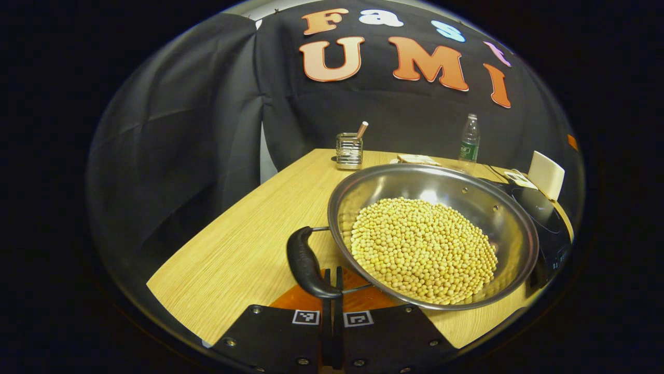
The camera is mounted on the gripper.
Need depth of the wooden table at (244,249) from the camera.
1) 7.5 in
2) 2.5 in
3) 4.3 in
1)

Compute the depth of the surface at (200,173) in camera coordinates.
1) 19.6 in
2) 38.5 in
1)

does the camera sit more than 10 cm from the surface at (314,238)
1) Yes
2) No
1)

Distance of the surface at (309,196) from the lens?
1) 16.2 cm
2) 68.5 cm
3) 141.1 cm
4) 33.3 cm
4)

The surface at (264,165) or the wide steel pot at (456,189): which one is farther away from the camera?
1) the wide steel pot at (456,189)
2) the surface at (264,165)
2)

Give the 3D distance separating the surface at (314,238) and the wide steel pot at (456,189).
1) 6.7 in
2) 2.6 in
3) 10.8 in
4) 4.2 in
3)

